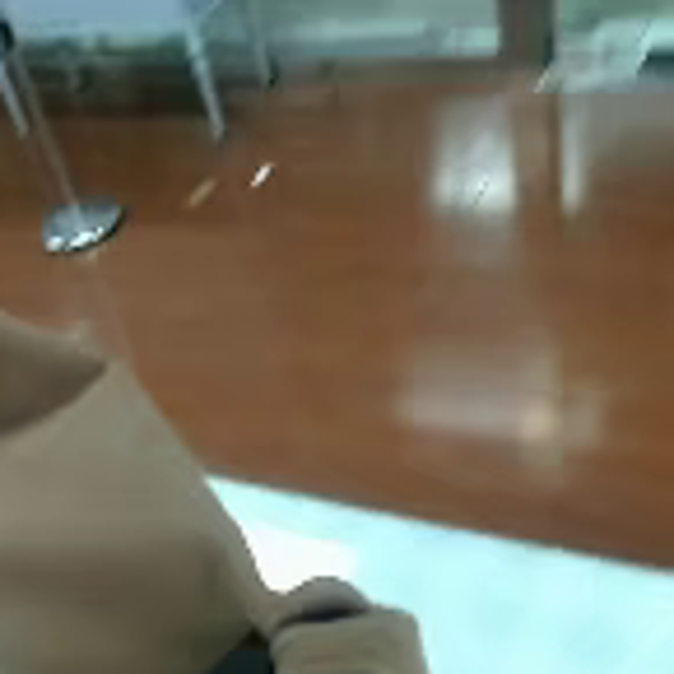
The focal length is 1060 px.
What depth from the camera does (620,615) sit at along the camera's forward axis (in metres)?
0.796

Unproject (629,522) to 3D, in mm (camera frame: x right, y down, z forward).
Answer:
(270, 172, 989)

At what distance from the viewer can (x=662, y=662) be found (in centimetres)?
76.1

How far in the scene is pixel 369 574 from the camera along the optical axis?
868 mm

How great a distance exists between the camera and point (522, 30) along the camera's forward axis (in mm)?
2181

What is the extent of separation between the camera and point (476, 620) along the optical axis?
813mm

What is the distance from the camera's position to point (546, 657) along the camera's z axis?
0.778 m

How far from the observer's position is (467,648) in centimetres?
79.3

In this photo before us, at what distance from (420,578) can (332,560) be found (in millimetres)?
79

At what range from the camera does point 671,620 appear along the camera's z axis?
30.97 inches

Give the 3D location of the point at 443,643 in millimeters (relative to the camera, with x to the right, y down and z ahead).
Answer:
(82, 234, 801)

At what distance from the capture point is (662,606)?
0.797 meters

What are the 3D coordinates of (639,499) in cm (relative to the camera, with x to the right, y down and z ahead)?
(28.3, 15.3, 100.7)
